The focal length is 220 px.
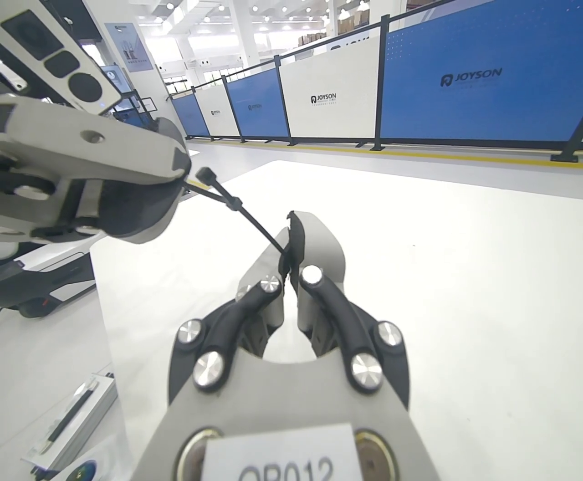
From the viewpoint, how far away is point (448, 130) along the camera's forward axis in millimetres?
1846

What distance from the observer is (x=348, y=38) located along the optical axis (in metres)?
1.980

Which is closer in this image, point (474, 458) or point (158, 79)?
point (474, 458)

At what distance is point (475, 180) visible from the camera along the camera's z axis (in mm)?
1471

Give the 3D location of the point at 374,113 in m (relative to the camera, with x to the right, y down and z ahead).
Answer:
(0.826, -1.218, 2.144)

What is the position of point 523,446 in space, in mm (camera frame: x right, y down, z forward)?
(153, 146, 135)

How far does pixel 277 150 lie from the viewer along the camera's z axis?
274.7 cm

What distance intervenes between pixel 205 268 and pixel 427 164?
202.7 centimetres

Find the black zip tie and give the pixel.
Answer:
(248, 217)

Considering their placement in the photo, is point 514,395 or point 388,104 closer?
point 514,395

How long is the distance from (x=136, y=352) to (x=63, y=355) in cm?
131.6

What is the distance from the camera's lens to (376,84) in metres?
1.981

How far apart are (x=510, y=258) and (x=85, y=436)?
1300mm

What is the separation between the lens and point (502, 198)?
33.4 centimetres

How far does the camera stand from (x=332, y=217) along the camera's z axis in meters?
0.382

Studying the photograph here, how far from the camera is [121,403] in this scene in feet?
0.636

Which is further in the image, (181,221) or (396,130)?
(396,130)

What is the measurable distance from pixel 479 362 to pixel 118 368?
1.177ft
